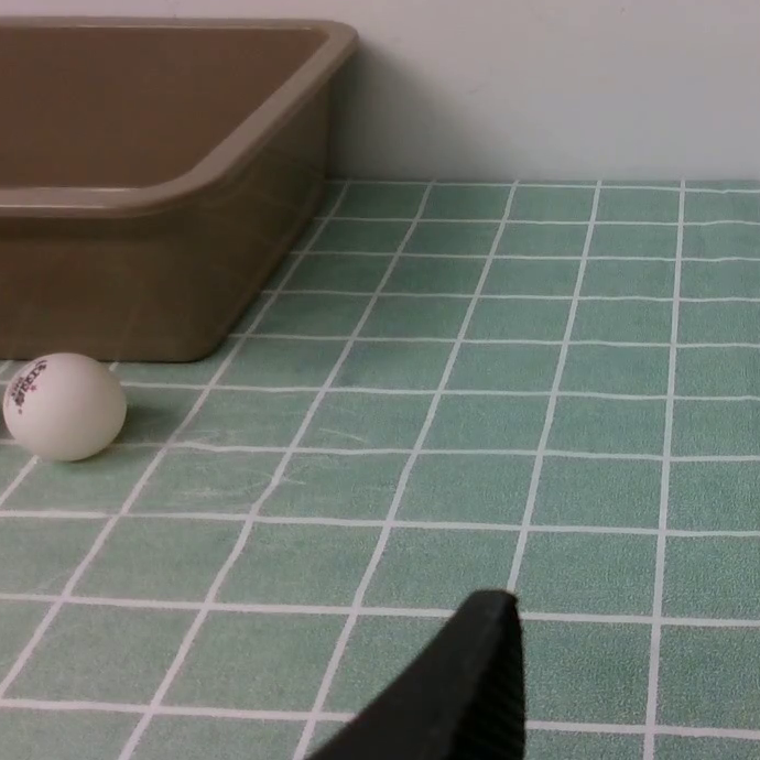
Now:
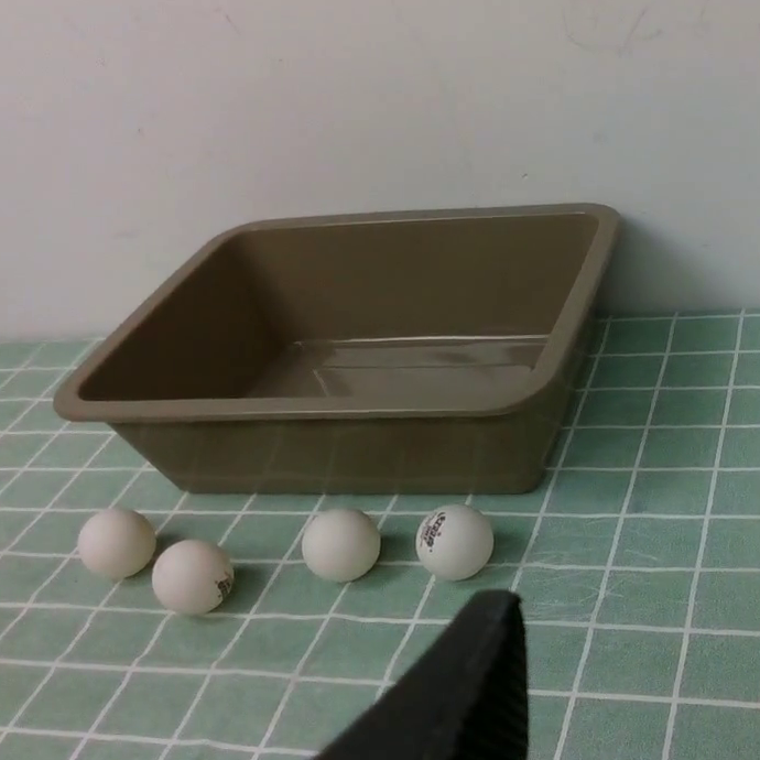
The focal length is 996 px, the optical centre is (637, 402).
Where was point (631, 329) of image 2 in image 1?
[374, 193]
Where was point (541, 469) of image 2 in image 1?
[220, 335]
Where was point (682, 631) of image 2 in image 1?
[381, 525]
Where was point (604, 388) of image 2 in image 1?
[328, 252]
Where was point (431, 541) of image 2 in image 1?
[21, 397]
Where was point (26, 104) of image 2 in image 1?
out of view
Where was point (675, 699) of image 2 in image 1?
[355, 610]
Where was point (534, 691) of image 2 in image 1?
[148, 602]
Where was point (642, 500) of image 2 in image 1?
[355, 373]
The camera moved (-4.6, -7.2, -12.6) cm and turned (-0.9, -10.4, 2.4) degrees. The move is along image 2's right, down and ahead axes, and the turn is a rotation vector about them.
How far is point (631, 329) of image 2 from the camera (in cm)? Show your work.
In image 1: (374, 193)
Lens distortion: small
With the camera's turn undone = (374, 193) rotated by (0.9, 10.4, -2.4) degrees = (551, 191)
Parallax in y = 191 - 329 = -138 px
Pixels from centre = 191 - 402 = -211 px
Depth = (focal length * move down - pixels from centre * move ahead) / parallax = (996 * (-7.2) - (-211) * (-12.6)) / (-138) = (-7171.2 - 2658.6) / (-138) = -9829.8 / (-138) = 71.2 cm
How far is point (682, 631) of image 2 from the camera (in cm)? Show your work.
In image 1: (381, 525)
Lens distortion: small
With the camera's turn undone = (381, 525) rotated by (0.9, 10.4, -2.4) degrees = (572, 512)
Parallax in y = 512 - 631 = -119 px
Pixels from centre = 512 - 402 = 110 px
Depth = (focal length * move down - pixels from centre * move ahead) / parallax = (996 * (-7.2) - 110 * (-12.6)) / (-119) = (-7171.2 - (-1386)) / (-119) = -5785.2 / (-119) = 48.6 cm
